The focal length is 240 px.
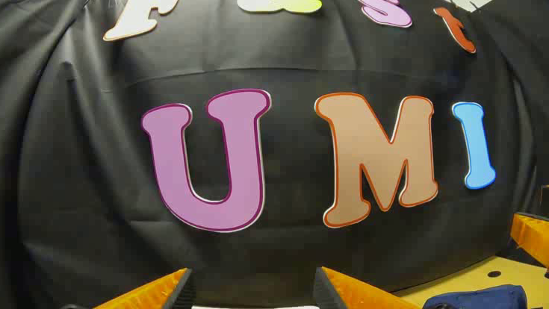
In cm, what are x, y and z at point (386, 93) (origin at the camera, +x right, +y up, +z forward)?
(26.1, 16.1, 49.7)

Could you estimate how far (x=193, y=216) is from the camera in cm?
47.7

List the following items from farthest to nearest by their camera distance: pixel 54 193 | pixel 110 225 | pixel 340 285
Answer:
pixel 110 225 → pixel 54 193 → pixel 340 285

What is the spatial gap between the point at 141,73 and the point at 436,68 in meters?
0.794

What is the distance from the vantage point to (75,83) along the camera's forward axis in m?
0.451

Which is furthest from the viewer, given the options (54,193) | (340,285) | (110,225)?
(110,225)

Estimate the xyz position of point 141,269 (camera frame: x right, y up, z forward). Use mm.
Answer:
(-343, -342, 486)

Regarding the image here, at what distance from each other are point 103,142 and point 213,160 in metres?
0.296

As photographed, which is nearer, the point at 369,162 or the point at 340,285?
the point at 340,285

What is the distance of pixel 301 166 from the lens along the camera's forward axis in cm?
47.1

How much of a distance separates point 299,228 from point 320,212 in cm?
5.6

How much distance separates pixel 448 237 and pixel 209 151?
66.3cm

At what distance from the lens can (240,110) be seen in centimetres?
40.5

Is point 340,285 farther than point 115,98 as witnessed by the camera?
No

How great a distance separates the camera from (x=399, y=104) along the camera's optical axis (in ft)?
1.627

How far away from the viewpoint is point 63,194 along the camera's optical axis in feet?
1.301

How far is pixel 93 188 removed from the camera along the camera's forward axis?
0.460 meters

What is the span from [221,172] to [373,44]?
513mm

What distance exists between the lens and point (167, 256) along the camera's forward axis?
494mm

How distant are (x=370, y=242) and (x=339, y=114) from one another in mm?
328

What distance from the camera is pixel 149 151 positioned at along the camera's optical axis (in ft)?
1.624

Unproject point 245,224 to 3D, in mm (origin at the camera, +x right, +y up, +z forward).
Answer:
(-57, -159, 457)
